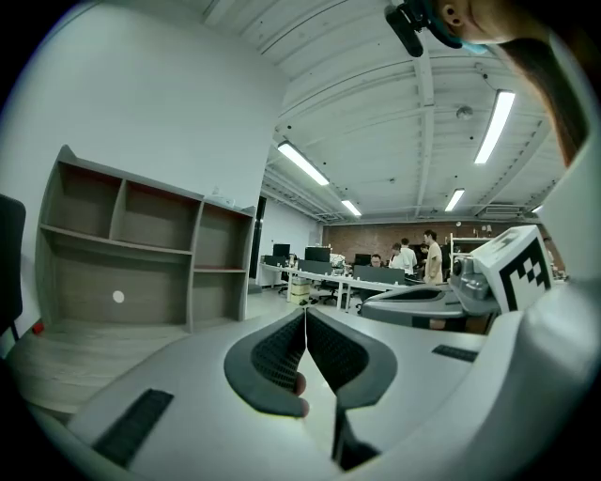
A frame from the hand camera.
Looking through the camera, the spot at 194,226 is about 0.50 meters away.
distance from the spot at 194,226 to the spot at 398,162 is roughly 3.01 meters
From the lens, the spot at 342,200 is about 3.38 meters away.
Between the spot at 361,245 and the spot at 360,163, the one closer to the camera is the spot at 360,163.
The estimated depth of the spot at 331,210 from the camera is 4.69 meters.
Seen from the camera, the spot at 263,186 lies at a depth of 3.52 meters.
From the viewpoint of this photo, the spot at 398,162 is 2.08 meters away.
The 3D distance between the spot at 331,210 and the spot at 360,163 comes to 2.36 meters.
